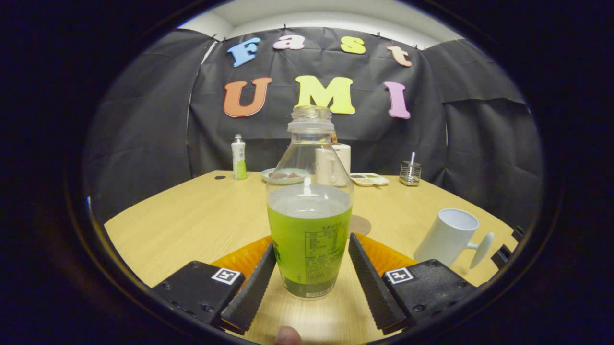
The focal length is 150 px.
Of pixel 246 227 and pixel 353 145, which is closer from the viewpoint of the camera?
pixel 246 227

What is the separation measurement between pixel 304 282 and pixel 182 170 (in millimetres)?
1009

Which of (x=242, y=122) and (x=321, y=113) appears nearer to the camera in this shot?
(x=321, y=113)

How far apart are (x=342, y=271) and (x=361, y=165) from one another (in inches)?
28.14

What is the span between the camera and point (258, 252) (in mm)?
101

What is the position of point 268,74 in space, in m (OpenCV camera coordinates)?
(-0.264, -0.717, 0.724)

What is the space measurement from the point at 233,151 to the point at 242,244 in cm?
48.6

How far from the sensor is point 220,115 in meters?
0.75

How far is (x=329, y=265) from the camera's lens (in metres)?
0.10

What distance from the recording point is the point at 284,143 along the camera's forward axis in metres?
0.79

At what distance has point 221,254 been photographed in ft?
0.57

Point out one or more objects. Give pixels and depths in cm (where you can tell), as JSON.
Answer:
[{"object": "small white-and-green bottle", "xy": [238, 164], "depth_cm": 58.7}, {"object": "wooden table", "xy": [201, 220], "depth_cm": 25.8}, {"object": "clear bottle", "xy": [309, 215]}, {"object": "white cup", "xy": [448, 235]}, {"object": "wire holder", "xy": [410, 172]}, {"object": "pale plate", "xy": [282, 175], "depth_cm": 9.7}]

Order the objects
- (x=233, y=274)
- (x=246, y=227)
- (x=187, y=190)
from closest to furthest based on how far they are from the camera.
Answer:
(x=233, y=274), (x=246, y=227), (x=187, y=190)

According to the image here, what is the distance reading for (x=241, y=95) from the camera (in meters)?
0.74

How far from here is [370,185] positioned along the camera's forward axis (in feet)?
1.80

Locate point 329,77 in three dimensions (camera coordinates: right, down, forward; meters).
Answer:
(0.107, -0.666, 0.728)

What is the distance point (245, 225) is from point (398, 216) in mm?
334

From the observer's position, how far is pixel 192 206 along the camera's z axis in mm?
316
